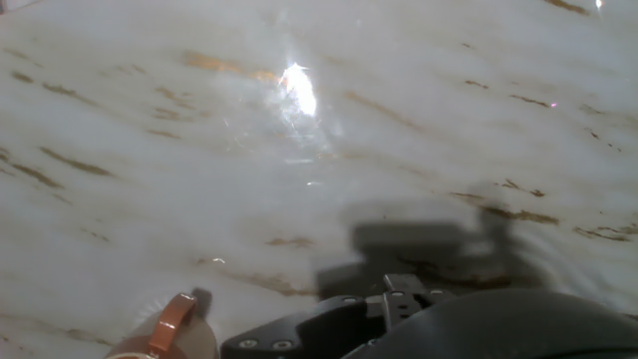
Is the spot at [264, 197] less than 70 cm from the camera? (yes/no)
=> Yes.
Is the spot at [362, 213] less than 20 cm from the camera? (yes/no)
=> No.
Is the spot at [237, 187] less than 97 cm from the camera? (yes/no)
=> Yes.
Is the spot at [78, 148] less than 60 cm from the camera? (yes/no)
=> Yes.
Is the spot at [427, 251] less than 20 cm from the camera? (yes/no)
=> No.
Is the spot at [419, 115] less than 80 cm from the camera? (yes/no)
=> Yes.
